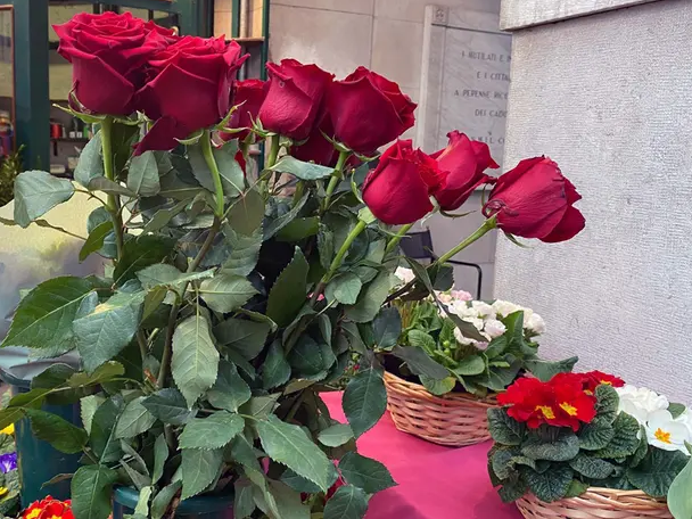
The flower arrangement on table located at (459, 363) to the wicker basket located at (437, 413), how far? Roughly is fine.
Answer: Somewhere around 0.1 meters.
I'm wondering whether the flower arrangement on table located at (459, 363) is less wide than 0.1 meters.
Answer: no
